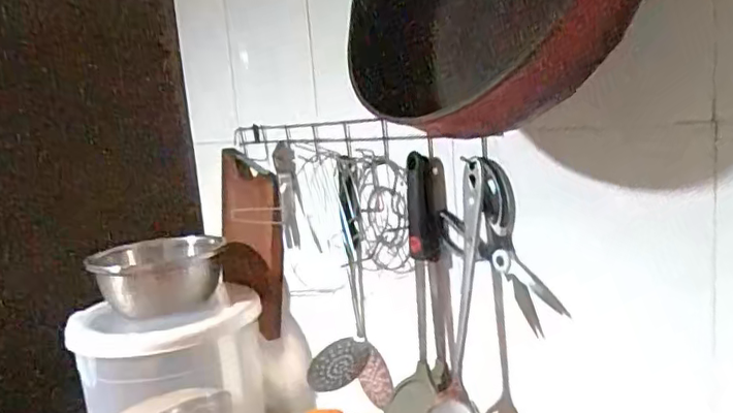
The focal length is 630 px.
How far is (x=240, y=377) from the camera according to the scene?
1.26 m

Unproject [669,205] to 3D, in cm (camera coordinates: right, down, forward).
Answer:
(26.4, 0.0, 54.0)

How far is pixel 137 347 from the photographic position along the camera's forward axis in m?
0.98

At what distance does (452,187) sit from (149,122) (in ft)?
2.98

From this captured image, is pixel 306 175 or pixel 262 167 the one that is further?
pixel 262 167

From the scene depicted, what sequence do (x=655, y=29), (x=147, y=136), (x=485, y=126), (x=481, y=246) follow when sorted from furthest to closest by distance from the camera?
(x=147, y=136) → (x=481, y=246) → (x=655, y=29) → (x=485, y=126)

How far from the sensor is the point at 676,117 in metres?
0.63

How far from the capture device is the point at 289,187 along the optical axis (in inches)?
41.72

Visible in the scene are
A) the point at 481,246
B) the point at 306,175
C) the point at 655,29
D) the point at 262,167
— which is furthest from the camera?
the point at 262,167

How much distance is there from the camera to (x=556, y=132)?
0.65 meters

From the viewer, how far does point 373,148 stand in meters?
0.87

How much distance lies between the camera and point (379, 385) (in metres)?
0.95

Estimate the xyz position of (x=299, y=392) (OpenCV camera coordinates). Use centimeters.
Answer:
(-13.2, 37.0, 124.6)

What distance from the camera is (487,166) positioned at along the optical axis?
67.9cm

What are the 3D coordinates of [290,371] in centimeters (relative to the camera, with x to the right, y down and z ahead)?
(-14.8, 32.2, 123.0)

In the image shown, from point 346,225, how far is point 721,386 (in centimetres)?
50.4

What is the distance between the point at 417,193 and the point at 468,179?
106 mm

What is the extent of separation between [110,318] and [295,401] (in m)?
0.40

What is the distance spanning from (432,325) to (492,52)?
1.395 ft

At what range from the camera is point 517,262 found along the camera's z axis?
2.226ft

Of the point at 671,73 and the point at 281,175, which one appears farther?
the point at 281,175

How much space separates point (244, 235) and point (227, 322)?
0.20m

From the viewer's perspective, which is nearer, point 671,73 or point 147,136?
point 671,73
